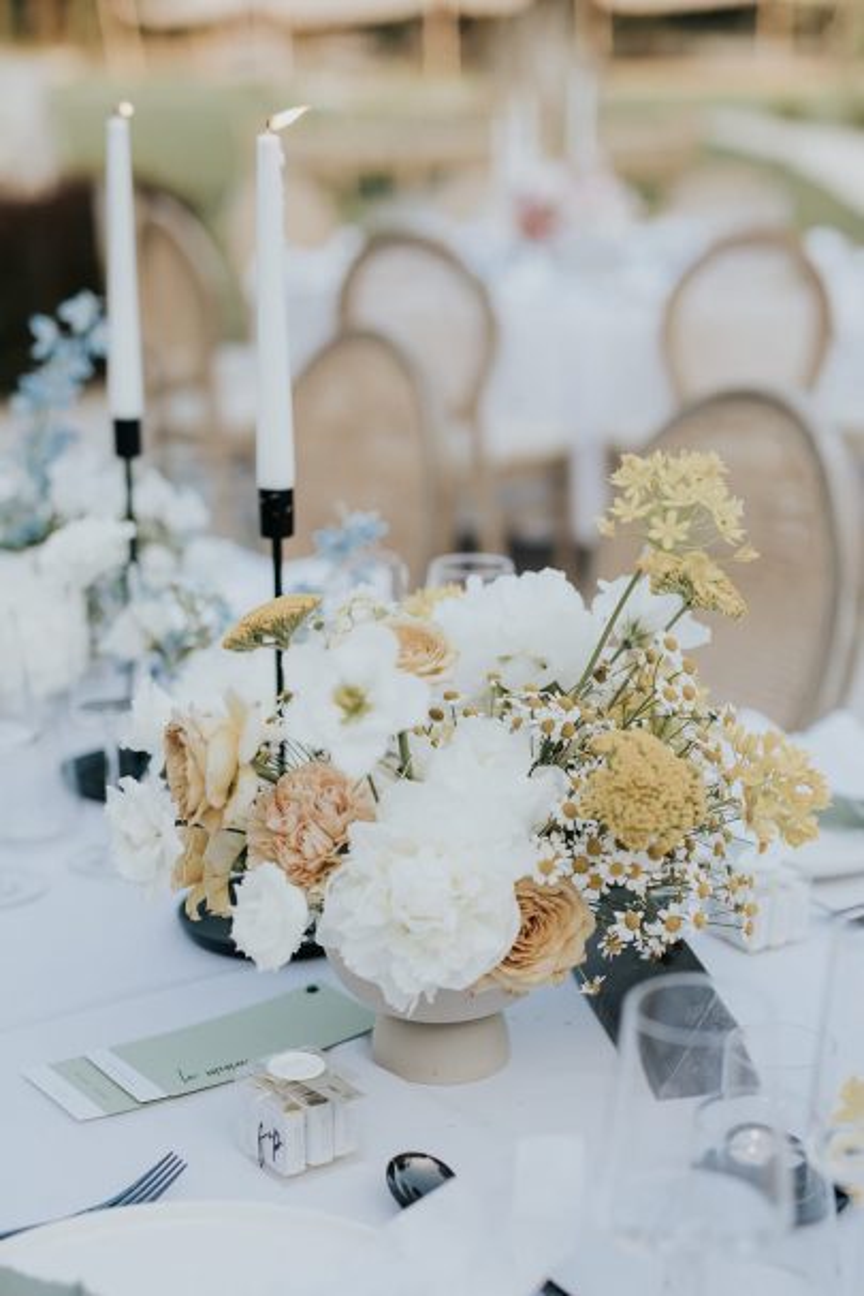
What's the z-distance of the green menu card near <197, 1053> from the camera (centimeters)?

149.8 centimeters

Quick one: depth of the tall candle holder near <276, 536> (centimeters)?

161.5 centimeters

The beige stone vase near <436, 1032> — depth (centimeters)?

146.3 centimeters

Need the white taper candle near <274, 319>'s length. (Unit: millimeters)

218 millimeters

